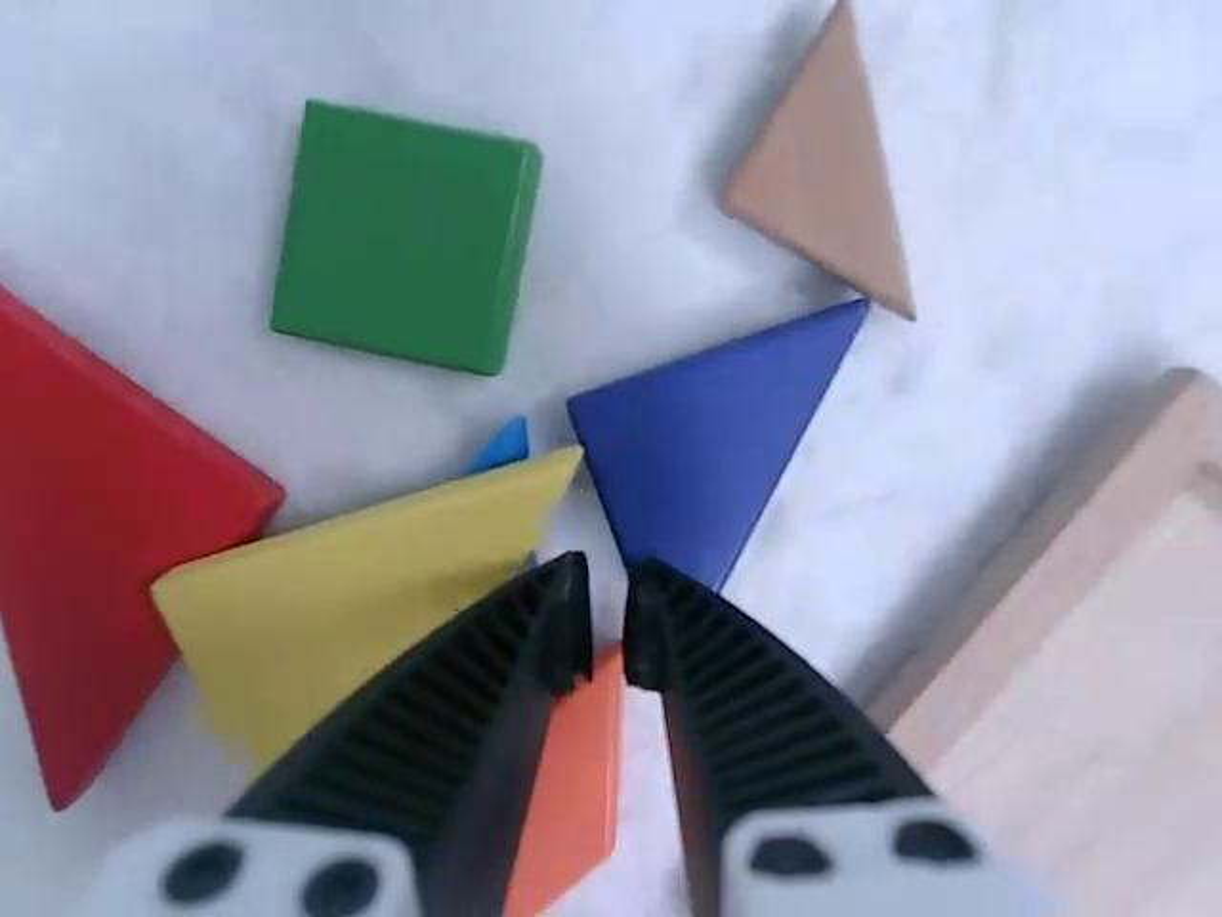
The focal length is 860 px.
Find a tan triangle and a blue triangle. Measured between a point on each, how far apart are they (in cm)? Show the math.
Tan triangle: pixel (825, 172), depth ≈ 12.1 cm
Blue triangle: pixel (707, 440), depth ≈ 12.7 cm
Difference in the image plane ≈ 4.1 cm
Depth difference = 12.7 − 12.1 = 0.6 cm
Total distance = √(difference in the image plane² + depth difference²) = √(4.1² + 0.6²) = 4.1 cm
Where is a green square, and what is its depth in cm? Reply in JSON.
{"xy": [405, 234], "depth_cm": 12.4}
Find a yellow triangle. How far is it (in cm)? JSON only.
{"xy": [346, 595], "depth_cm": 12.5}
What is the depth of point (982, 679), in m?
0.135
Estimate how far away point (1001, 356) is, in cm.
13.0
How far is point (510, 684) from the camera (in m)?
0.099
